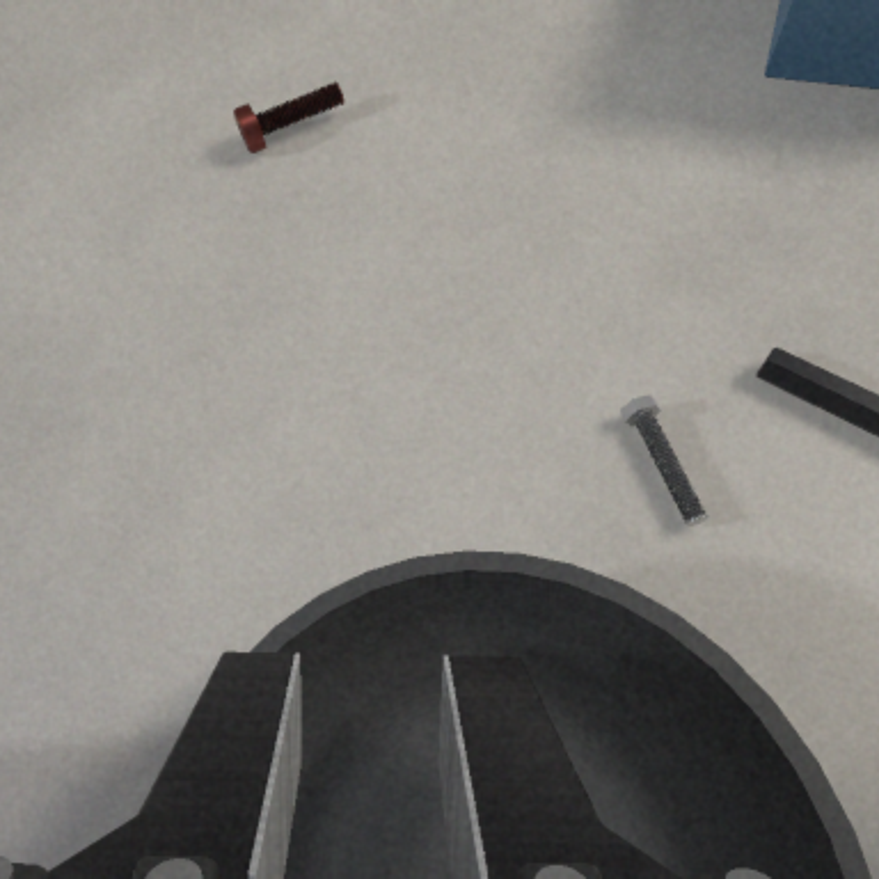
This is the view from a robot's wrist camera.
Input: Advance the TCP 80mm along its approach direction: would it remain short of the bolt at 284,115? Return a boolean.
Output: True
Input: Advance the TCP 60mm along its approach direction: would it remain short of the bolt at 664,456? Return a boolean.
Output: False
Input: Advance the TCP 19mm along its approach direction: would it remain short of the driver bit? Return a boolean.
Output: True
